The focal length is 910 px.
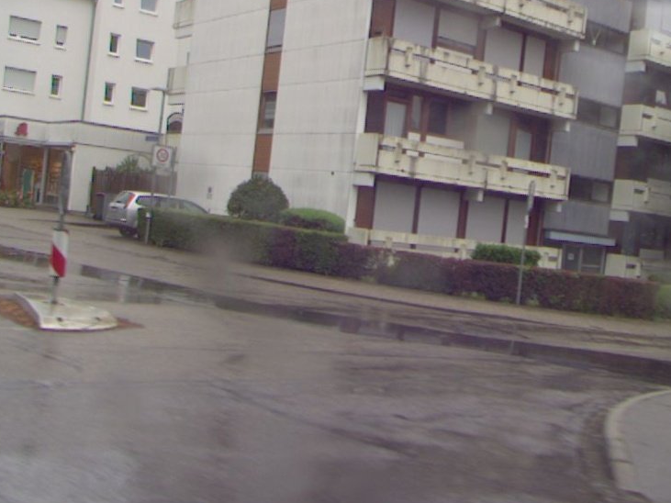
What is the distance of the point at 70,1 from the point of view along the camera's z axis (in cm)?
5453

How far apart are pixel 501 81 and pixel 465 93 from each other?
268 centimetres

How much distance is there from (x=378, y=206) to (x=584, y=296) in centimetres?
763

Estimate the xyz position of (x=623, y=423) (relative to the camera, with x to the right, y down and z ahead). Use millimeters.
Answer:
(2503, 1431, 7771)

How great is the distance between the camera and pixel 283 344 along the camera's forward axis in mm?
10433

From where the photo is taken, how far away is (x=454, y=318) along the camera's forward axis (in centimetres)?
1752

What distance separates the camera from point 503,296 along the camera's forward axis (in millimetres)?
21784

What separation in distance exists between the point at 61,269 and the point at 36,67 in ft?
155

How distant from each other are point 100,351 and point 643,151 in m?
33.6

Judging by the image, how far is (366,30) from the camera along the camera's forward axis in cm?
2671

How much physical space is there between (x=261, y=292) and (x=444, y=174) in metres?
11.7

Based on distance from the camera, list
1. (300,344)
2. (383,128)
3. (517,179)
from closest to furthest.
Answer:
(300,344) < (383,128) < (517,179)

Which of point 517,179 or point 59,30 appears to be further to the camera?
point 59,30

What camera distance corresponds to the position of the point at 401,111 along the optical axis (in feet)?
91.1

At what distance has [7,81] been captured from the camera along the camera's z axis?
2099 inches

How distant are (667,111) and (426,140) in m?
12.5

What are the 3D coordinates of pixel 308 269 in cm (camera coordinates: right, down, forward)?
(-65, 43, 2328)

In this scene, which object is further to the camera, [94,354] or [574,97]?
[574,97]

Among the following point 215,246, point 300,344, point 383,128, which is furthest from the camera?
point 383,128

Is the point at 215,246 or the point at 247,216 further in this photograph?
the point at 247,216

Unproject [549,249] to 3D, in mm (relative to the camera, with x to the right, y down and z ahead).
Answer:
(7316, -84, 30556)

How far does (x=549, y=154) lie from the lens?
1238 inches

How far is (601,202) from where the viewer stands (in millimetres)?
33483
